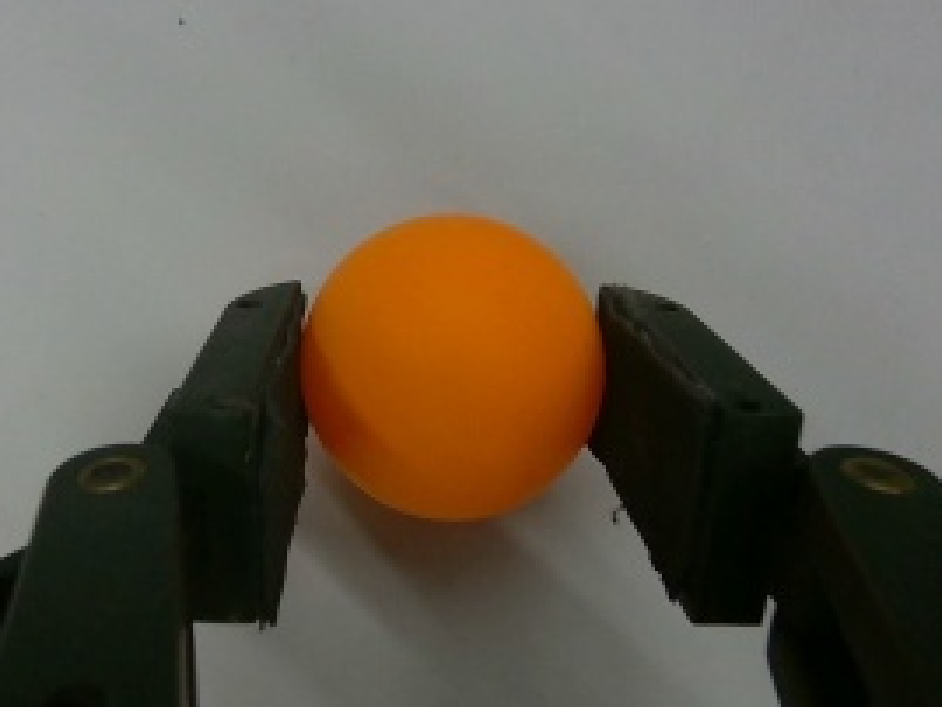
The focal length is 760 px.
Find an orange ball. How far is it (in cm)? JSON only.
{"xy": [453, 355], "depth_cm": 7.8}
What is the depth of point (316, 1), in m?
0.146
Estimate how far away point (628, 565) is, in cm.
11.9
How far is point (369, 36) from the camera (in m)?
0.145
